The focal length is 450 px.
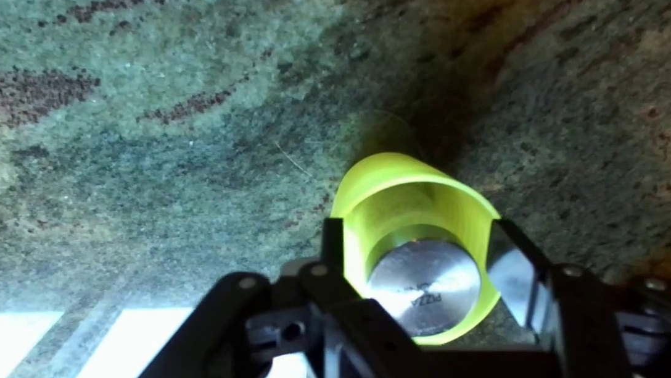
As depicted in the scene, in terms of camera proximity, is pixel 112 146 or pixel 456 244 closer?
pixel 456 244

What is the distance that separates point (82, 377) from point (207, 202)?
150mm

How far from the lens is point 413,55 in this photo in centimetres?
23.5

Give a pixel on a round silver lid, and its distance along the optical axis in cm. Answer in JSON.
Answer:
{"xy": [425, 287], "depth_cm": 17.1}

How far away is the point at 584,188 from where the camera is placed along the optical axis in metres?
0.263

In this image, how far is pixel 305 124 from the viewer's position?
243mm

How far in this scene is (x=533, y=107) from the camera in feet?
0.807

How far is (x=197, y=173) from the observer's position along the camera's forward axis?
9.81 inches

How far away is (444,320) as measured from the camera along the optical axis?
0.578 feet

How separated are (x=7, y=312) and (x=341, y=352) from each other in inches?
10.71

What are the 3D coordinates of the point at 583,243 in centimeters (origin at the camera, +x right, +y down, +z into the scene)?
(15.0, 3.3, 27.4)

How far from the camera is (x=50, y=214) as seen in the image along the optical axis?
25.3cm

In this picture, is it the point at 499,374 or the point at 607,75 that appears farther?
the point at 607,75

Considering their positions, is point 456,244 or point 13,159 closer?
point 456,244

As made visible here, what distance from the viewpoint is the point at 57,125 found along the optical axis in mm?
238

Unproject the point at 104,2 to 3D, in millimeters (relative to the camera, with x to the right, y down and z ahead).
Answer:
(-112, -90, 220)

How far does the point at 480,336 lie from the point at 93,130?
26.0 centimetres

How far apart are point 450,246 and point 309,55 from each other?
12.4cm
